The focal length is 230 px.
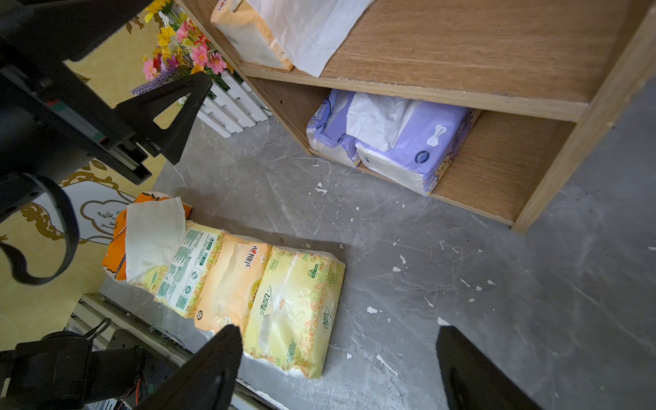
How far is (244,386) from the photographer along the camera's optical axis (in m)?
0.306

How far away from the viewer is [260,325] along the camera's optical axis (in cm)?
26.2

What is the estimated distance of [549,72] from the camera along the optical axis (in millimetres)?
121

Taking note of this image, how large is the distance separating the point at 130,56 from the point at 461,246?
859 millimetres

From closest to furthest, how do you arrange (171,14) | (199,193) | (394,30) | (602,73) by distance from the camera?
1. (602,73)
2. (394,30)
3. (171,14)
4. (199,193)

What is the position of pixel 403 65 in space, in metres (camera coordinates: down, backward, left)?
(-0.095, -0.166, -0.049)

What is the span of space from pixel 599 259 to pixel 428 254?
0.148 meters

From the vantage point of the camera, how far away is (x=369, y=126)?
0.827ft

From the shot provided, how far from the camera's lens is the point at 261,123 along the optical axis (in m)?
0.508

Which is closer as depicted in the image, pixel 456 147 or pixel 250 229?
pixel 456 147

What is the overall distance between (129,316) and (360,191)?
0.525 m

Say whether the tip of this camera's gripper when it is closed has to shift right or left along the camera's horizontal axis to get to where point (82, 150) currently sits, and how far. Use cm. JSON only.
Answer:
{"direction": "left", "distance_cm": 16.1}

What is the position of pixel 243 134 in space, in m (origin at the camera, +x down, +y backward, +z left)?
(-0.151, -0.521, 0.207)

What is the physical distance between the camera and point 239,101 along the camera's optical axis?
47.2 centimetres

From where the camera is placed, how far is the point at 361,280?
11.57 inches

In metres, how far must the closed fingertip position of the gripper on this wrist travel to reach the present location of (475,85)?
0.148

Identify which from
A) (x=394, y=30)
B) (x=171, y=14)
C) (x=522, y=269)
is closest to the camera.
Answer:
(x=394, y=30)

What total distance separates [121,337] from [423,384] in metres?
0.514

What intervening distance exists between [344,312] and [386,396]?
8.7 cm

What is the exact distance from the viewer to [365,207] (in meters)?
0.329

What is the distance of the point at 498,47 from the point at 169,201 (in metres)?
0.486

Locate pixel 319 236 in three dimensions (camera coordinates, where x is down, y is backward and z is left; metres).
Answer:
(0.042, -0.342, 0.022)

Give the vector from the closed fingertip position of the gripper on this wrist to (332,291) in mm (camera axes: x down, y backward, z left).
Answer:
(44, -178, 3)

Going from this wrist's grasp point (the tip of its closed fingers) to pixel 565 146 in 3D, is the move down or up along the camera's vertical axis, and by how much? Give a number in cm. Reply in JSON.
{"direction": "up", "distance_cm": 8.1}

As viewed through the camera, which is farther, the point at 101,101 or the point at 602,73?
the point at 101,101

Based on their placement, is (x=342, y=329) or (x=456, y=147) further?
(x=342, y=329)

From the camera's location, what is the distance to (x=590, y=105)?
105 millimetres
